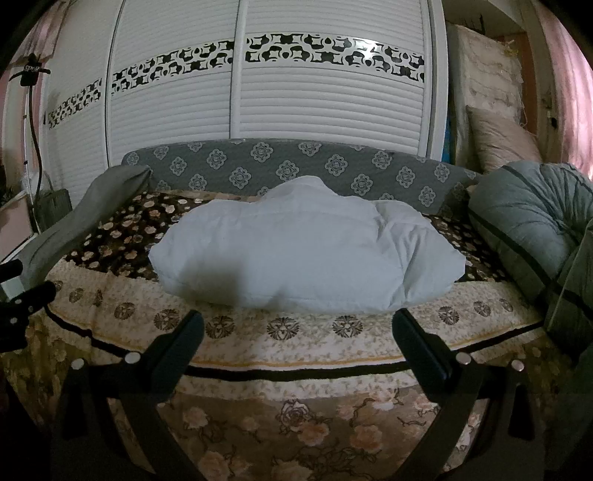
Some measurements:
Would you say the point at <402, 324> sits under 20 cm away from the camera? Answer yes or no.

Yes

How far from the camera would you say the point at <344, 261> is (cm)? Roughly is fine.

Roughly 33 cm

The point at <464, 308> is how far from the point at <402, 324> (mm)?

Roughly 404 mm

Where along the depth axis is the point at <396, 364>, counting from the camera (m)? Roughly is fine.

Roughly 0.27 m

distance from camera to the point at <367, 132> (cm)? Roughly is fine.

Roughly 97 cm

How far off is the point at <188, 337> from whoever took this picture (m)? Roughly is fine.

Roughly 0.08 m

